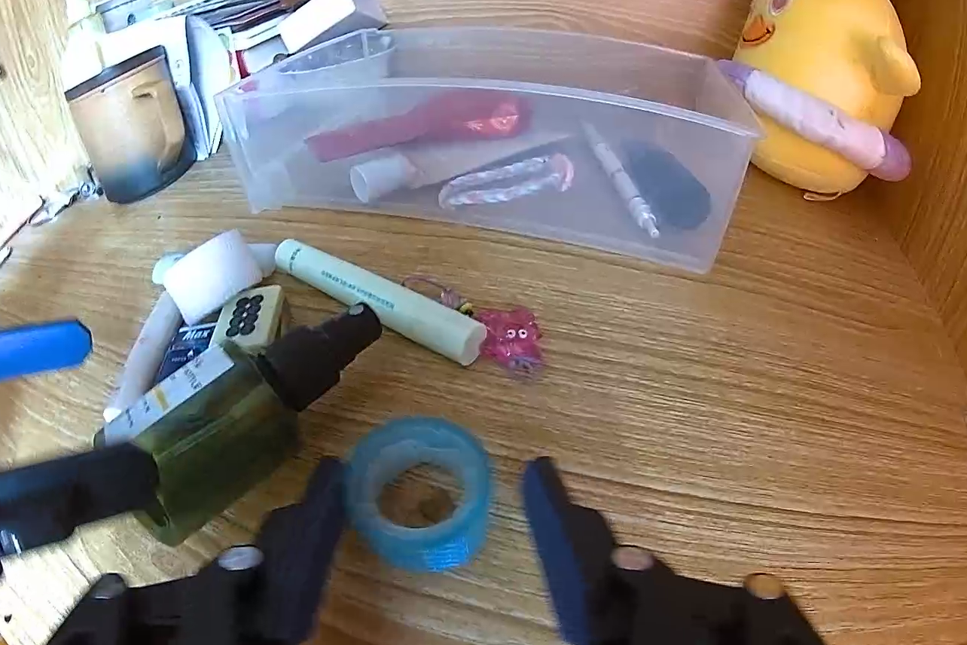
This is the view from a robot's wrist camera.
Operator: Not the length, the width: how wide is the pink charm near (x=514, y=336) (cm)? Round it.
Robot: It's about 2 centimeters across.
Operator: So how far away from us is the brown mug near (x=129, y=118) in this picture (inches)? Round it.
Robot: I'd say 10 inches.
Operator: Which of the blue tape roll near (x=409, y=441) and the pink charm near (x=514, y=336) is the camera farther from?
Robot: It would be the pink charm.
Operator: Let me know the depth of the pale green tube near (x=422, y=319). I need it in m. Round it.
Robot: That's 0.16 meters.
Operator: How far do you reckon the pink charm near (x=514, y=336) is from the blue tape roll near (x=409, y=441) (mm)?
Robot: They're about 58 millimeters apart.
